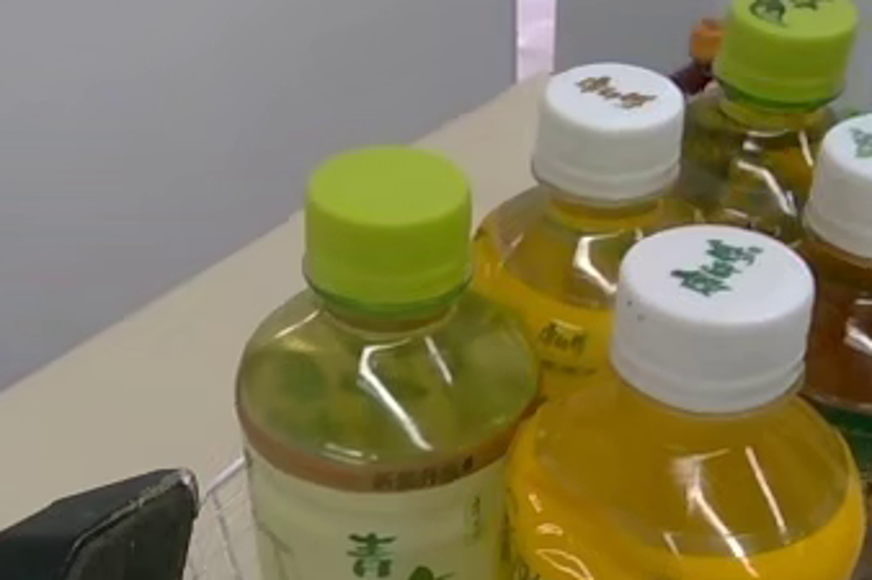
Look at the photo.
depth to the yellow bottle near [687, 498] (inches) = 7
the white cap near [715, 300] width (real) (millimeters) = 29
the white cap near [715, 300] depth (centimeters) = 16
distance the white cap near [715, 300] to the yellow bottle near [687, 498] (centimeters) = 3
